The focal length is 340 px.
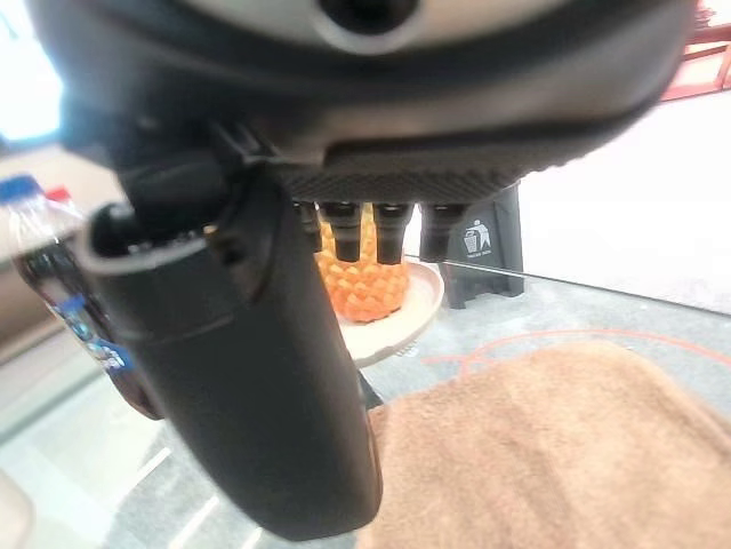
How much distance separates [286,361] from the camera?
57mm

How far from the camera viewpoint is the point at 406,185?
7.1cm

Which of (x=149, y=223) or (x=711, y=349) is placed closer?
(x=149, y=223)

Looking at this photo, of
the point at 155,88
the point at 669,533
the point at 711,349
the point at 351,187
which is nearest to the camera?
the point at 155,88

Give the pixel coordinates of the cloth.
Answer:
[549, 459]

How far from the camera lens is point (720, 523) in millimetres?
128

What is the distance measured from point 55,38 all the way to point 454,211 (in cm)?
9.3

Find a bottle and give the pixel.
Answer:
[57,287]

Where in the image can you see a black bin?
(479, 247)

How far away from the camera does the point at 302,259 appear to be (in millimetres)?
61

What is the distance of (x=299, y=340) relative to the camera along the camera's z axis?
5.9 cm

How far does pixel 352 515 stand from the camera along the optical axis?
0.242ft

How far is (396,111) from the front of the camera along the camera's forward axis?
4.7 cm

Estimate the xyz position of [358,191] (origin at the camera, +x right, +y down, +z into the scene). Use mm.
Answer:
(-2, -20, 73)

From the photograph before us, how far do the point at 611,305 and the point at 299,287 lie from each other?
304 mm

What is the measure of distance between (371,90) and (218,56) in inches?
0.73

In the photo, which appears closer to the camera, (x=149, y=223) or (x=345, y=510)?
(x=149, y=223)

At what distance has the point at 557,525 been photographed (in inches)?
5.61

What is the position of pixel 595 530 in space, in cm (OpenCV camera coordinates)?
(9.2, 9.8, 13.8)

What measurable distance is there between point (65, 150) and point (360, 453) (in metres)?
0.073
